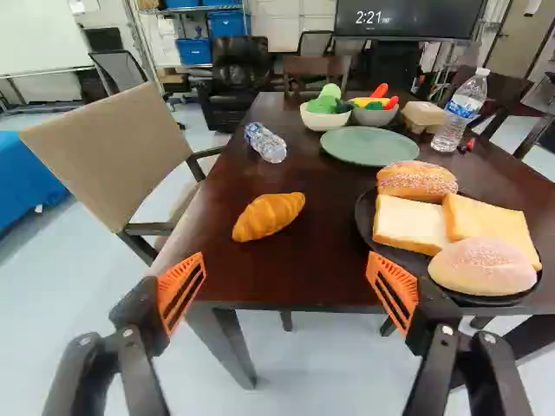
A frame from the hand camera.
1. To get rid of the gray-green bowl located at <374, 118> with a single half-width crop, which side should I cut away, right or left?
right
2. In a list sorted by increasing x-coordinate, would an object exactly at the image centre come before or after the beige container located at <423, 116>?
before
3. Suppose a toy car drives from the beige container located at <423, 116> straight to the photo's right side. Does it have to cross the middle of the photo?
no
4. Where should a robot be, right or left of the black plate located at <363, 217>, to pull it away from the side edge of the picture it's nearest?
left
